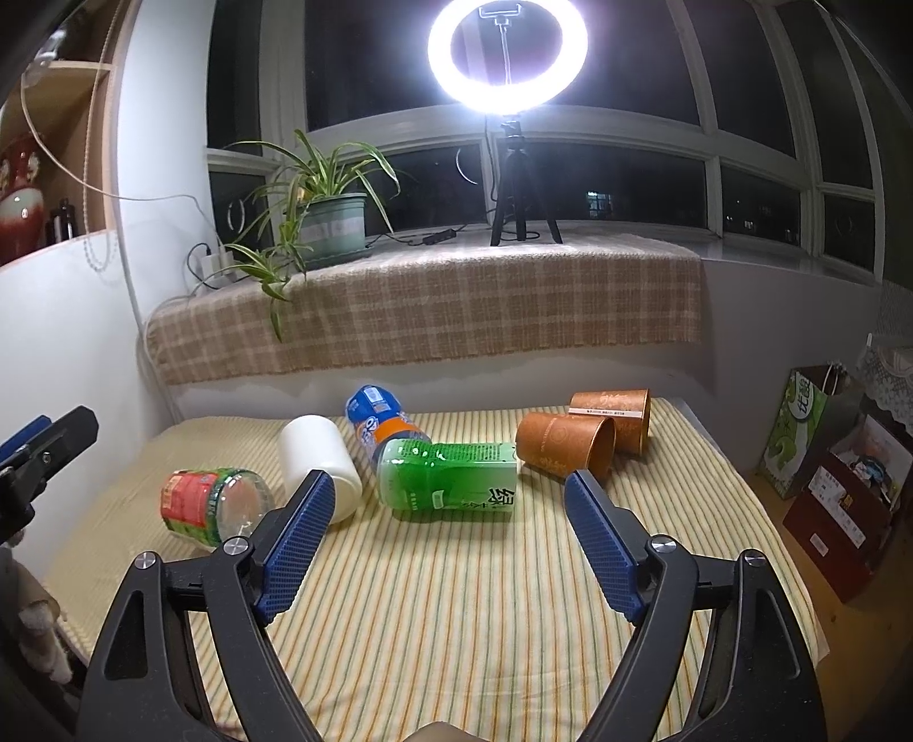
Would a 12 cm slot accommodate the green bottle widthwise?
yep
